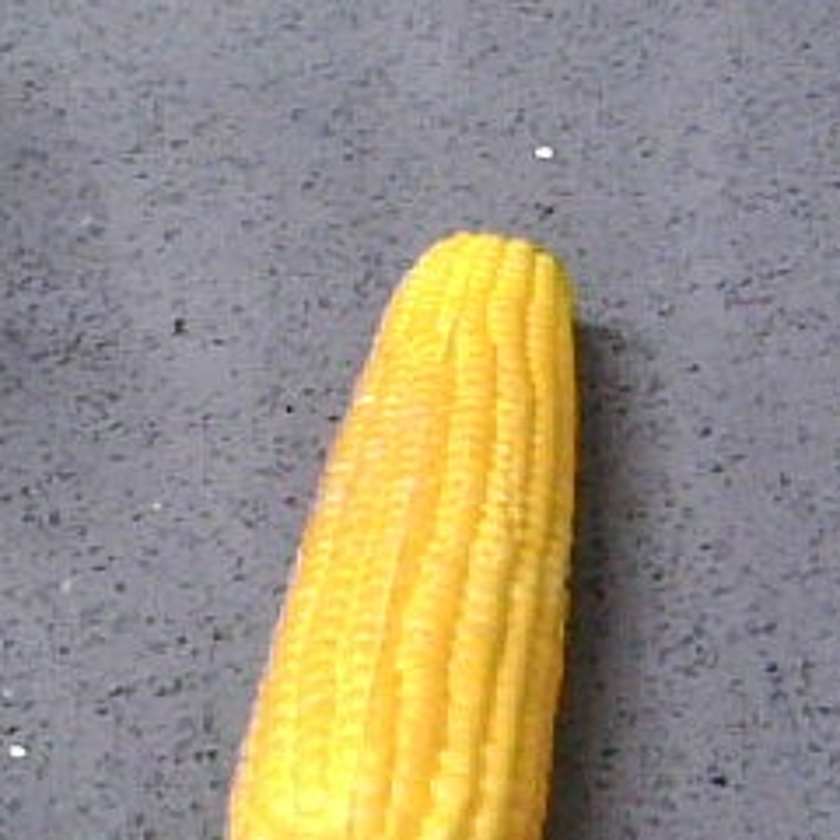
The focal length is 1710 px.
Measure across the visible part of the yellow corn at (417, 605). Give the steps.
True size ≈ 4.8 cm
Opposite edges: (296, 575), (561, 641)
Apparent size = sqrt((561 - 296)^2 + (641 - 575)^2) = 273 px
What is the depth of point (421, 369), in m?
0.334
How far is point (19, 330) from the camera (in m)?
0.415
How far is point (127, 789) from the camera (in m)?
0.319
